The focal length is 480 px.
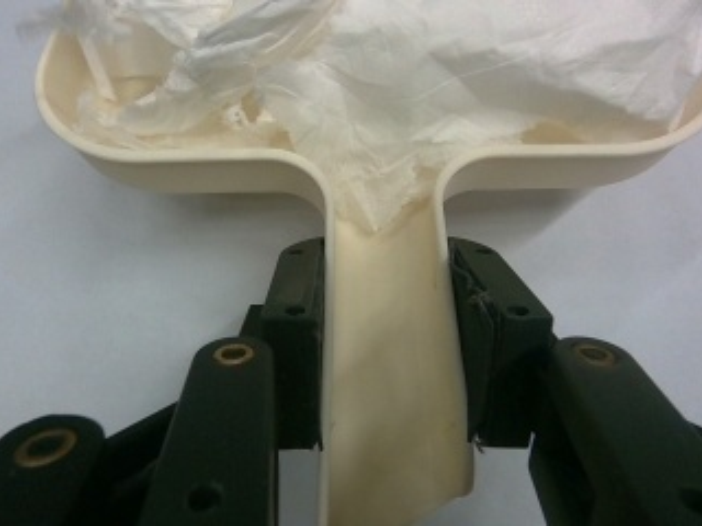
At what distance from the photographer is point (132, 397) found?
13.7 cm

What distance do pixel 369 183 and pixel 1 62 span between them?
19.9cm

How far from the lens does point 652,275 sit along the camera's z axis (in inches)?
5.76

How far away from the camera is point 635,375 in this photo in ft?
0.213

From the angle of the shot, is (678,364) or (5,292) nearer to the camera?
(678,364)

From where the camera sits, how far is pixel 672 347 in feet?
0.446

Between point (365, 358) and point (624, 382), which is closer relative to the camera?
point (624, 382)

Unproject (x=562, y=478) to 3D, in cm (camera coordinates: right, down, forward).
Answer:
(2.9, 2.9, 6.5)

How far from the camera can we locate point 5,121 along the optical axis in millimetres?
190

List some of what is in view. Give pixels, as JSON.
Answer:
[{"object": "dustpan", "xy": [205, 165]}]

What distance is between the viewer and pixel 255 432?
0.180 feet

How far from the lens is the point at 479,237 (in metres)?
0.155

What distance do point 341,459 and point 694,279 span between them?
0.124 meters

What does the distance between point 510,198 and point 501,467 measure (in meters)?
0.085

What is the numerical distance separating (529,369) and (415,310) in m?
0.030

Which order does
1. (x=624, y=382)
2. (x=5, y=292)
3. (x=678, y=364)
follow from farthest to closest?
(x=5, y=292), (x=678, y=364), (x=624, y=382)

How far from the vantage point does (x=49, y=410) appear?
5.36 inches

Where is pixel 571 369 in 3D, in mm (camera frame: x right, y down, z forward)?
(30, 15, 66)
